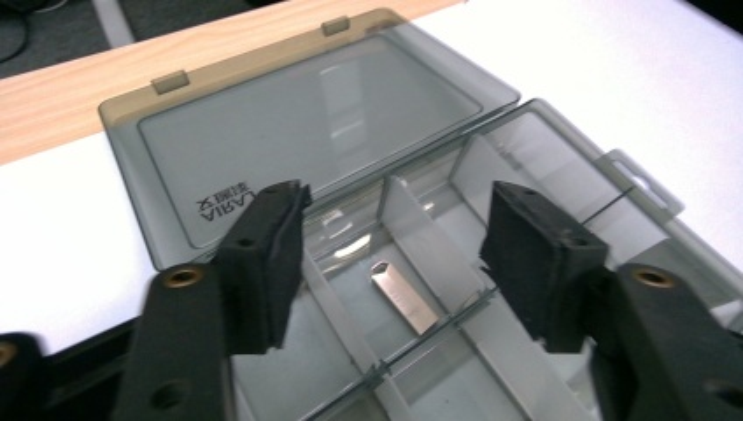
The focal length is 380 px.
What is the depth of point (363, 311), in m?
0.17
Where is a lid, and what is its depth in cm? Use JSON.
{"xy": [311, 109], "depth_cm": 22.8}
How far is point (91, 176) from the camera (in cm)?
19.7
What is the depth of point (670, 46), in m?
0.31
